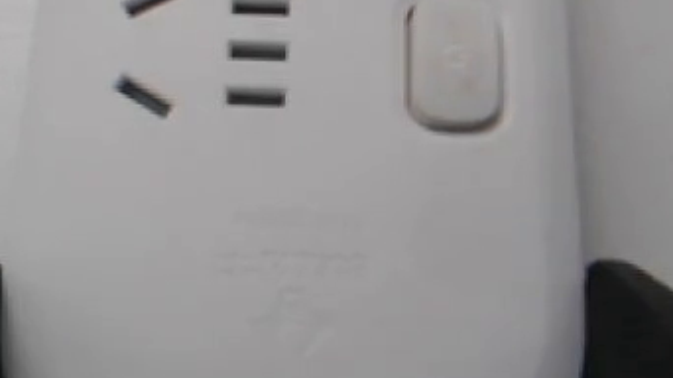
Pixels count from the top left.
[request] When the switches and the power strip are slid together sideways, which edge of the switches makes contact, right or left?
[reply] left
[request] If the image centre were the origin and the x-axis pointed right, would the switches's x value be positive or negative?
[reply] positive
[request] Does a band rising from the image's bottom edge touch the switches before it touches the power strip?
[reply] no
